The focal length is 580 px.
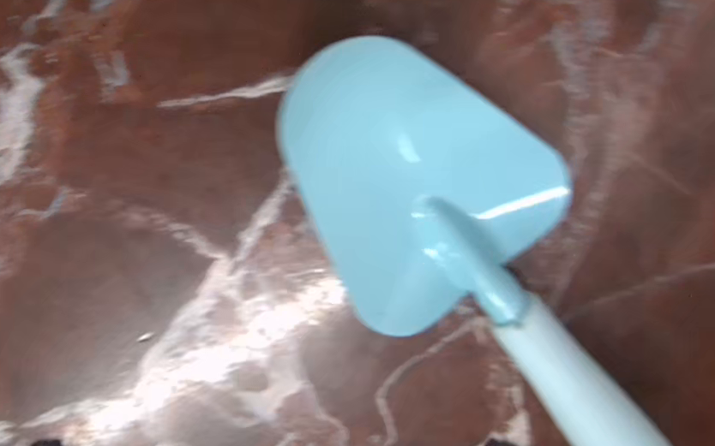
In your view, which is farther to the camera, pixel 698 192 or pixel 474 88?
pixel 698 192

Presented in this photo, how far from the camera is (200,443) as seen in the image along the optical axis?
0.684 ft

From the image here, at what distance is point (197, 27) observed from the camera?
16.0cm

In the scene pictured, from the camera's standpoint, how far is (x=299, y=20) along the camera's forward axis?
0.164 metres

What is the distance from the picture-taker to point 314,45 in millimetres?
167

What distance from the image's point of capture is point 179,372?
0.198 m

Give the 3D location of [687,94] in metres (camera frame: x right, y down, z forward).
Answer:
(0.098, -0.038, 0.189)

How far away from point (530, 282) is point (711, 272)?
0.059 metres

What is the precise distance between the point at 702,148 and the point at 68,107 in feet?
0.645

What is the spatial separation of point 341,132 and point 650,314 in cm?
12.2

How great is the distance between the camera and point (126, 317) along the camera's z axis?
0.188 meters

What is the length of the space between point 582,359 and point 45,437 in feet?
0.589

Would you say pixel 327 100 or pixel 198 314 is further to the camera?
pixel 198 314

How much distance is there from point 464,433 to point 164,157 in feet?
0.451

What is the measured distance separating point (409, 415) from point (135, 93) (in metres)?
0.138

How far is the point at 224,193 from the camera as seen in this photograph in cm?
17.9

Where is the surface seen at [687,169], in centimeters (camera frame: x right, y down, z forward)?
(10.1, -1.7, 19.8)

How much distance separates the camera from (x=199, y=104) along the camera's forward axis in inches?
6.60

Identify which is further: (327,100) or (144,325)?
(144,325)

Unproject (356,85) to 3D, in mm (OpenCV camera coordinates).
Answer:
(-1, -37, 164)

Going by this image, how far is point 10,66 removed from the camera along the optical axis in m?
0.155
